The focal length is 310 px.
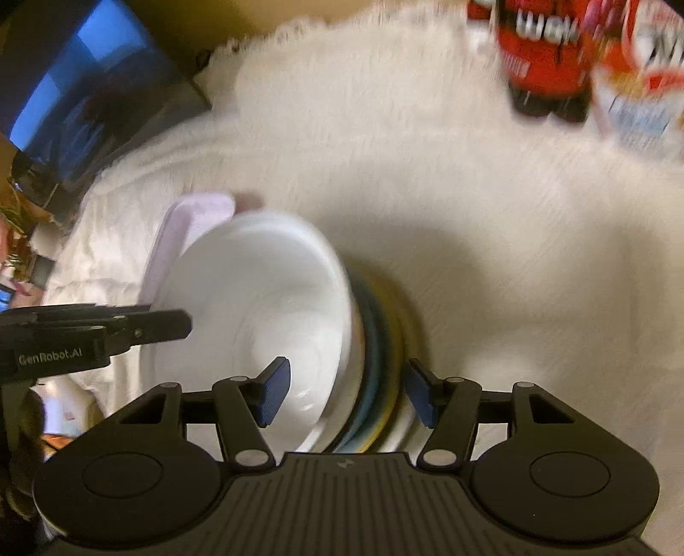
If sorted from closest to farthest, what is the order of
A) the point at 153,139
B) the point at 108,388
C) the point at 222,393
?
the point at 222,393 → the point at 108,388 → the point at 153,139

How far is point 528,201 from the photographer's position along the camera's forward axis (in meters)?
0.23

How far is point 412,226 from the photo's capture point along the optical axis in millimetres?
270

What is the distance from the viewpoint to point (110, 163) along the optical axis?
51.9cm

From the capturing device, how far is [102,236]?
0.48 meters

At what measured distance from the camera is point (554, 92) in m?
0.20

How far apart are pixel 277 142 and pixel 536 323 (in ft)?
1.15

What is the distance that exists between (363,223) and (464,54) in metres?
0.23

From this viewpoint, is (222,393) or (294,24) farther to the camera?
(294,24)

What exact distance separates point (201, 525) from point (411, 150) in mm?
326

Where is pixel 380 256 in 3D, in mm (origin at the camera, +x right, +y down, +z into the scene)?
(31, -28, 273)

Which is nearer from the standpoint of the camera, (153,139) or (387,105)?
(387,105)

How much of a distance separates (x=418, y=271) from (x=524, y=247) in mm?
91

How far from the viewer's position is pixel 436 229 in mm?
260

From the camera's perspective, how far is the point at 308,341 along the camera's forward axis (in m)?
0.16

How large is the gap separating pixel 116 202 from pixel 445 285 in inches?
22.80

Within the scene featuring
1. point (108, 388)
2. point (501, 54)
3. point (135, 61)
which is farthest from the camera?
point (108, 388)

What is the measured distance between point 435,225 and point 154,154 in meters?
0.47

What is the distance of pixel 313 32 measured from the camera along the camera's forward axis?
0.30 m

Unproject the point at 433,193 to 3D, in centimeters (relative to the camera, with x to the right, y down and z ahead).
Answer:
(8.1, -8.7, 27.2)

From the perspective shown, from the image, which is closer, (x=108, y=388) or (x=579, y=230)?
(x=579, y=230)

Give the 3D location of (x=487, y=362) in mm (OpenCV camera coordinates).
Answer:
(105, 53, 211)

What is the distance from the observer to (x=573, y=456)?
0.152 feet
